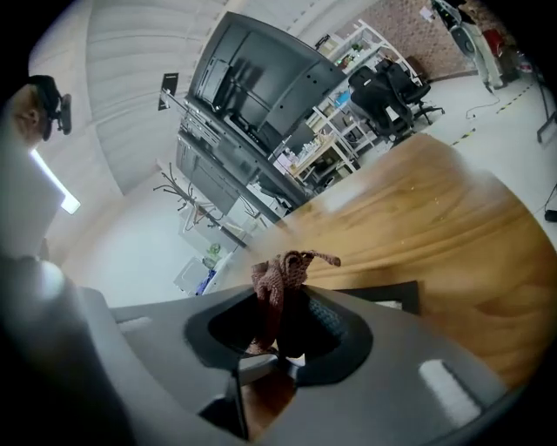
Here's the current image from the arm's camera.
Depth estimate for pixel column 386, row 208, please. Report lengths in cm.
approximately 18.1 cm
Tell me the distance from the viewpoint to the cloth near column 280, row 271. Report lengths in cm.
approximately 9.5 cm
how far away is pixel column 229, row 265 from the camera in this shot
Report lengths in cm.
approximately 93.7 cm
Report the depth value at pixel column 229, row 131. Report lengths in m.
approximately 0.456 m
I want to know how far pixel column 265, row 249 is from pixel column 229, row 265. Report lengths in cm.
approximately 55.0 cm
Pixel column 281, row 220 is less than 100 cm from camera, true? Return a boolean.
true
